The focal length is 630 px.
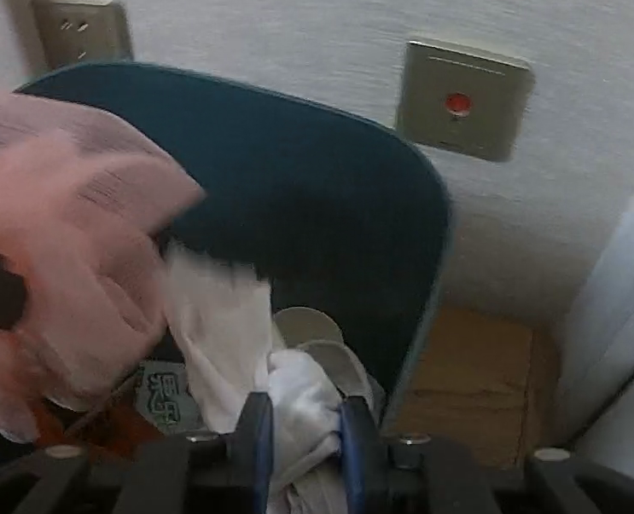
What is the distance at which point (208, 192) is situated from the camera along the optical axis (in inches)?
13.39

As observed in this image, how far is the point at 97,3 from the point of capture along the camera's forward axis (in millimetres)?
422

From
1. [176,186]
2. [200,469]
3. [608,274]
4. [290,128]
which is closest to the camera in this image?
[200,469]

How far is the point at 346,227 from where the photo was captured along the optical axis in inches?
12.56

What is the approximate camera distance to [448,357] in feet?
1.738

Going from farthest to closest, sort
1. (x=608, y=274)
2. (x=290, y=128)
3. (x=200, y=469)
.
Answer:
(x=608, y=274) > (x=290, y=128) > (x=200, y=469)

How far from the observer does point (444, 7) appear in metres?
0.375

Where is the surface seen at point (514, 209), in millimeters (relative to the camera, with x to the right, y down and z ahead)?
(159, -39, 490)

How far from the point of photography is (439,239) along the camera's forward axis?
24.4 cm

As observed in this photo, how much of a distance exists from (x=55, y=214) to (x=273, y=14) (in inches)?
11.48

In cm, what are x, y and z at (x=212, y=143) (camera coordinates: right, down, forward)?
(-5.3, -5.8, 31.4)

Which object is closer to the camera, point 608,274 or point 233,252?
point 233,252

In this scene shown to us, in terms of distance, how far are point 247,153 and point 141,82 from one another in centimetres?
6.5

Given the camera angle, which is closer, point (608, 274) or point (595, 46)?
point (595, 46)

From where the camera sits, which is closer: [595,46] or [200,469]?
[200,469]

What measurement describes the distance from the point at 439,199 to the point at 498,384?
1.038ft

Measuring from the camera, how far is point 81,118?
0.183m

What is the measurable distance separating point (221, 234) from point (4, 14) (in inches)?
11.36

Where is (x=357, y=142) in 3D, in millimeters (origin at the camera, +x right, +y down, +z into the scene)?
(18, -51, 280)

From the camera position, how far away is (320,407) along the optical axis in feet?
0.422

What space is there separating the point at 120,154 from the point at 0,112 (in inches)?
1.63

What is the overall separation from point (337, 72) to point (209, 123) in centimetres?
16.2

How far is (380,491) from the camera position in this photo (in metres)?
0.091
